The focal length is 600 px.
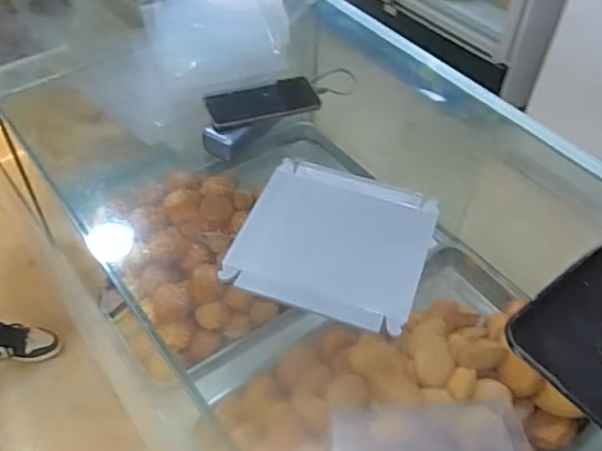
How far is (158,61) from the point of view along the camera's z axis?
88.1 cm

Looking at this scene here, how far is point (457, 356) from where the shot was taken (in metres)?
0.923

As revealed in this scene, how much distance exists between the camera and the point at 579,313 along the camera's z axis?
685 millimetres

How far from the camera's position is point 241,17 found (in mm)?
907

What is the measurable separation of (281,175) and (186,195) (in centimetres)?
29.5

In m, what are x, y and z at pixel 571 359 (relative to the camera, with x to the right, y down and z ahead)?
(0.286, 0.141, 0.640)

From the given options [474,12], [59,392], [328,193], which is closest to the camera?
[328,193]

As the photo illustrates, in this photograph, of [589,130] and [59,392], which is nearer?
[59,392]

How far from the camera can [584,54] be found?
74.18 inches

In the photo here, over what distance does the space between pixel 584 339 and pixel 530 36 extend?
1621mm

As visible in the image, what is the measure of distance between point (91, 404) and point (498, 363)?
1149mm

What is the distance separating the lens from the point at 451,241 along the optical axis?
1.144m

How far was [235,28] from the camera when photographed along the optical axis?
90.8cm

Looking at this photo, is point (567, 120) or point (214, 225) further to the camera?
point (567, 120)

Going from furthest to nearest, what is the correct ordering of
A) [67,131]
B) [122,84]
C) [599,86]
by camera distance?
[599,86]
[67,131]
[122,84]

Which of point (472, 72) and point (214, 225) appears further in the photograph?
point (472, 72)

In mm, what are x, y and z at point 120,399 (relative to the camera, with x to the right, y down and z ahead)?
(-486, 469, 1606)

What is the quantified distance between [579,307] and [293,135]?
30.61 inches

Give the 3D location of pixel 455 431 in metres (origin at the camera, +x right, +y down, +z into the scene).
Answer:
(0.210, 0.280, 0.820)

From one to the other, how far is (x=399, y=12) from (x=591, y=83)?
0.821 meters

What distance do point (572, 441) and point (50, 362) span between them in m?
1.373

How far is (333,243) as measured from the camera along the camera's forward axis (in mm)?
749

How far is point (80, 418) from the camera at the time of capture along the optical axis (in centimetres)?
160.3
